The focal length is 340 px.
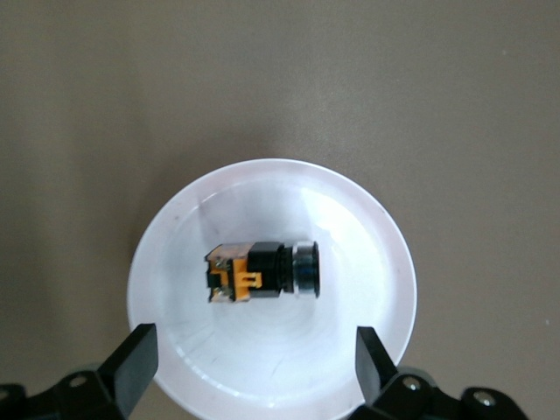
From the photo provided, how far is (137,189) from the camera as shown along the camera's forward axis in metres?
0.224

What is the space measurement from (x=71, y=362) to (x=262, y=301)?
0.142 m

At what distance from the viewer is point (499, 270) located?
0.239 meters

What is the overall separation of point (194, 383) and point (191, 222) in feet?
0.366

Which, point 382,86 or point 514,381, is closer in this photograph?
point 382,86

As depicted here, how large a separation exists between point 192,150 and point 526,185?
23.0 cm

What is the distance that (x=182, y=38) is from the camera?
21.4 centimetres

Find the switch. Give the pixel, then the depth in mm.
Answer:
(263,271), 195 mm

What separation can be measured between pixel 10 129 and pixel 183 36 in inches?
4.99

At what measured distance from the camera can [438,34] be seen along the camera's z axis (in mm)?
219

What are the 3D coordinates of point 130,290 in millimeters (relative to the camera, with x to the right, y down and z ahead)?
(-97, 51, 216)

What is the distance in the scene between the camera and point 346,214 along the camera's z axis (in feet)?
0.731

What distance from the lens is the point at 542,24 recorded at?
0.220 meters

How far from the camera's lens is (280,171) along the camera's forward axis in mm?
215

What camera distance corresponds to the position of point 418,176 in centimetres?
22.9

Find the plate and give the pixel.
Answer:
[367, 227]

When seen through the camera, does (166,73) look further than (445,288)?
No

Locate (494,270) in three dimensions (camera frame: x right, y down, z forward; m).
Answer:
(0.151, 0.042, 0.239)

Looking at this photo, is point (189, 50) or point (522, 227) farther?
point (522, 227)
